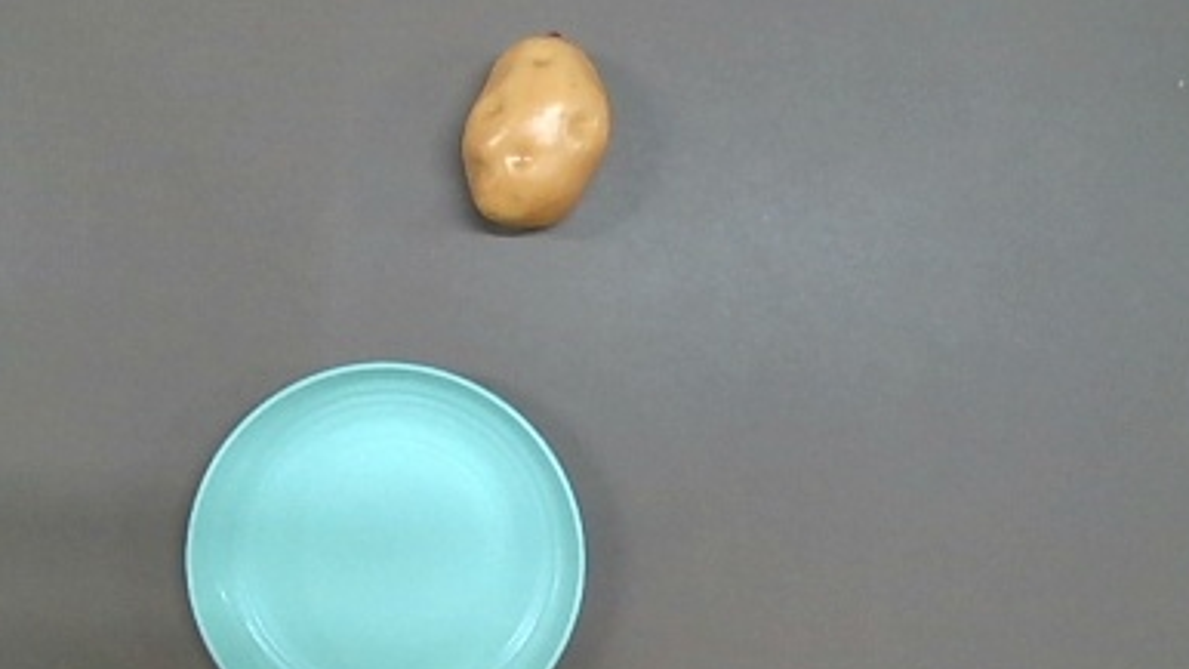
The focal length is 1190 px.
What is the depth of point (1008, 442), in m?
0.616
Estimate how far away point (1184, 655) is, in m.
0.624
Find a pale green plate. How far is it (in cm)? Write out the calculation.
Pixel: (386, 553)
Opposite edges: (189, 561), (583, 561)
Size in the image = 583 - 189 = 394 px
Real size ≈ 19.7 cm
Distance = focal length · real size / size in the image = 1190 · 19.7 / 394 = 59.5 cm
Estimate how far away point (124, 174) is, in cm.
60.0
